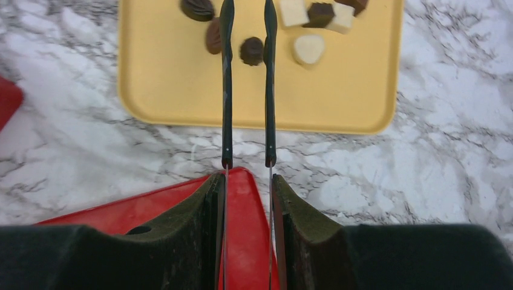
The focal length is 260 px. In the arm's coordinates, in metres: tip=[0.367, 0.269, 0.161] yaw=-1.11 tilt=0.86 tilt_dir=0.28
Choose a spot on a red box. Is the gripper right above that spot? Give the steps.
Red box: pixel (11, 95)
Spot straight below the gripper: (226, 160)
Error right in the image: about -0.190 m
Error up in the image: about 0.063 m
Image right, in the arm's axes = (cos(yaw), sin(yaw)) = (cos(-1.11), sin(-1.11)) = (0.445, -0.896)
Image up, in the arm's axes = (-sin(yaw), cos(yaw)) = (0.896, 0.445)
Move = error right * image right + error up * image up = -0.190 * (0.445, -0.896) + 0.063 * (0.896, 0.445) = (-0.028, 0.198) m
New position = tip + move = (0.367, 0.269) + (-0.028, 0.198) = (0.339, 0.467) m
Distance to move = sqrt((-0.028)^2 + 0.198^2) = 0.200 m
Lined up (within 0.02 m)? 0.200 >= 0.02, so no
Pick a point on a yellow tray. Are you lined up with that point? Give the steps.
Yellow tray: pixel (336, 96)
Spot straight below the gripper: (226, 160)
Error right in the image: about 0.129 m
Error up in the image: about 0.072 m
Image right, in the arm's axes = (cos(yaw), sin(yaw)) = (cos(-1.11), sin(-1.11)) = (0.445, -0.896)
Image up, in the arm's axes = (-sin(yaw), cos(yaw)) = (0.896, 0.445)
Move = error right * image right + error up * image up = 0.129 * (0.445, -0.896) + 0.072 * (0.896, 0.445) = (0.122, -0.084) m
New position = tip + move = (0.367, 0.269) + (0.122, -0.084) = (0.489, 0.185) m
Distance to move = sqrt(0.122^2 + (-0.084)^2) = 0.148 m
Lined up (within 0.02 m)? 0.148 >= 0.02, so no
